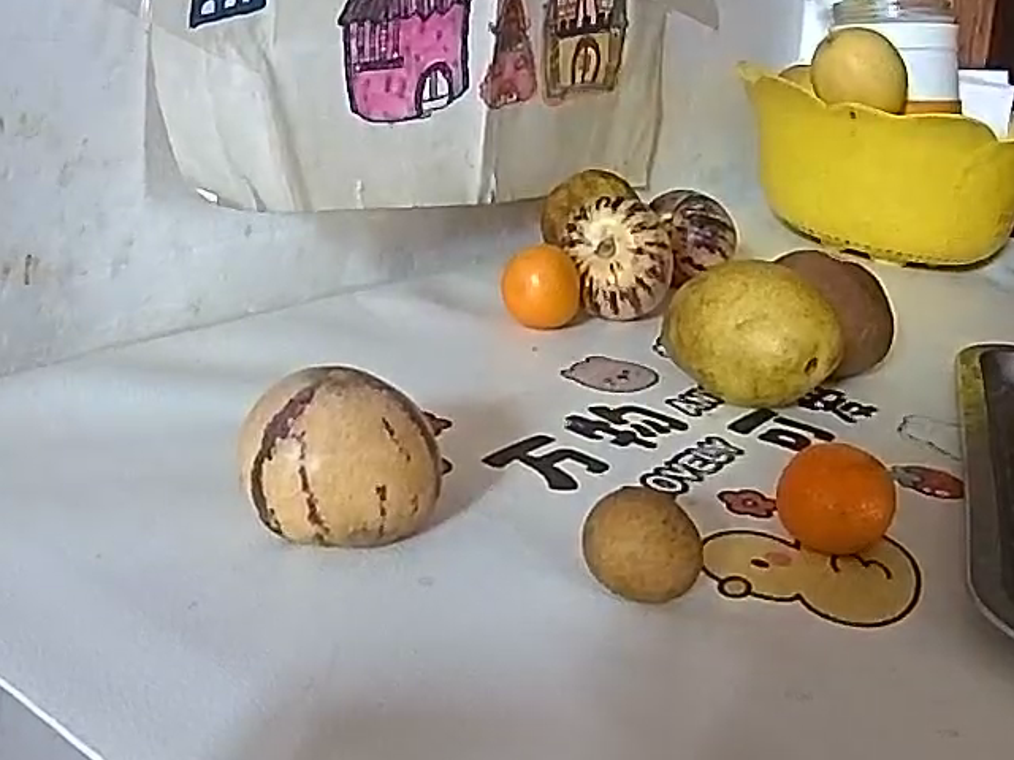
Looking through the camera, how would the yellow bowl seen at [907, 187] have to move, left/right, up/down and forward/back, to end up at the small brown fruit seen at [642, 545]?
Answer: left by 22.5 centimetres, then down by 20.1 centimetres, then back by 34.5 centimetres
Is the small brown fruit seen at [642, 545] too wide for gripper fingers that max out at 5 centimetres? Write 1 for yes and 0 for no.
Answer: 0
